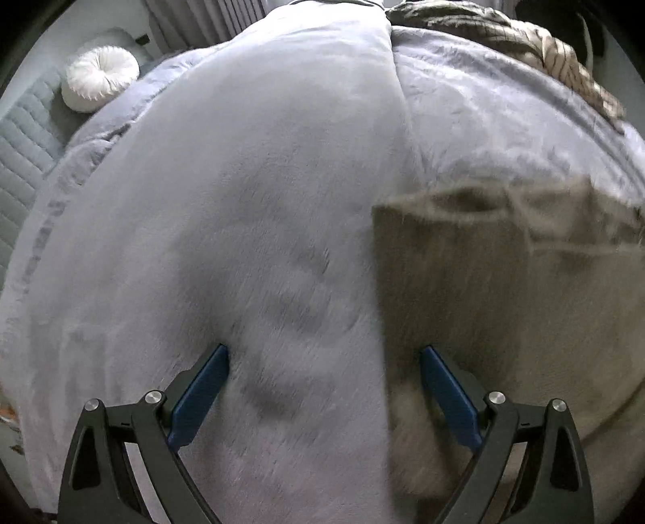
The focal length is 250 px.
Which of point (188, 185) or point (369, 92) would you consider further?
point (369, 92)

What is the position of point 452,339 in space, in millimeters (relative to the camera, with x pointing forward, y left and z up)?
(104, -61, -32)

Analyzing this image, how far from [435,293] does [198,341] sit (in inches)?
4.49

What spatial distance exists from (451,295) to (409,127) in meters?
0.13

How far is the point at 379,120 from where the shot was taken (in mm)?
159

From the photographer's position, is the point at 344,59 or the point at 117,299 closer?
the point at 117,299

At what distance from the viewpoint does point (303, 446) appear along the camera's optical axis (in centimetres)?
8.5

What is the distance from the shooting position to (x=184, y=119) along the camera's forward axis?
0.609 ft

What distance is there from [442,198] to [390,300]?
76 millimetres

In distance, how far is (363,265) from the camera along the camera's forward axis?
0.386ft

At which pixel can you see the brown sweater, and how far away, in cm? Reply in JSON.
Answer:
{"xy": [483, 290], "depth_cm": 10.9}

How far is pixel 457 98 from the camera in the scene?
19.1cm

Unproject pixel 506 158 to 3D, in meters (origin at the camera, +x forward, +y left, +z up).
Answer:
(0.147, -0.149, 0.094)

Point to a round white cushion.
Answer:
(101,78)

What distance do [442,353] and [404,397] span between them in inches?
0.98

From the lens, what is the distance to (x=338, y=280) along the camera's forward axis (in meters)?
0.12

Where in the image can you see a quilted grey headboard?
(20, 149)

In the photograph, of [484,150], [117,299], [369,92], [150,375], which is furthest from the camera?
[369,92]

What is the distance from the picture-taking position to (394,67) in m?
0.21

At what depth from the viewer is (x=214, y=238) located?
0.12m
